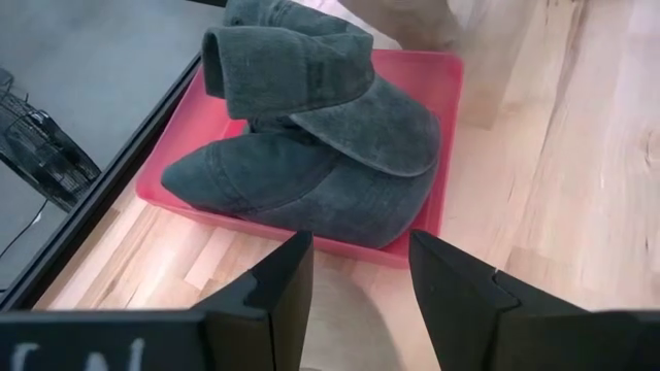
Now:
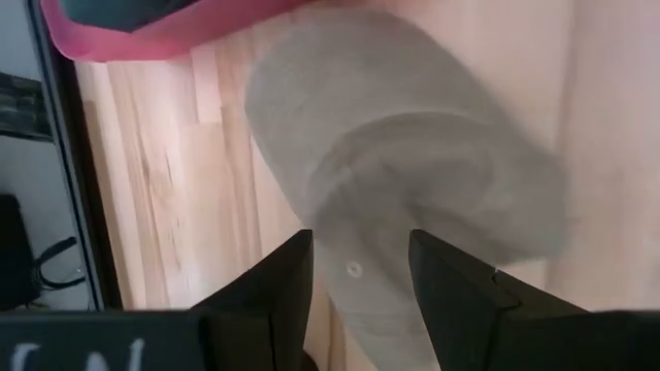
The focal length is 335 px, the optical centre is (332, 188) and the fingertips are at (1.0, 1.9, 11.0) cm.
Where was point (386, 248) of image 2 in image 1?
out of view
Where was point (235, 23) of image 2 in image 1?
[259, 232]
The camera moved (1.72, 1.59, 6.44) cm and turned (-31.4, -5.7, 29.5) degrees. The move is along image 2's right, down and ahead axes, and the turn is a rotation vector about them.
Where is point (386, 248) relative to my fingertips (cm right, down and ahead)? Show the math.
Same point in image 1: out of view, so can't triangulate
Depth ~ 18.0 cm
Right of the camera = (x - centre x) * depth / focal length = (386 - 332) * 18.0 / 335 = 2.9 cm
Down from the camera = (y - centre y) * depth / focal length = (248 - 188) * 18.0 / 335 = 3.2 cm
From the fingertips = (right, down, depth) - fingertips = (2.9, 3.2, 18.0) - (1.0, 1.9, 11.0) = (1.9, 1.3, 7.0) cm
Between the fingers? no
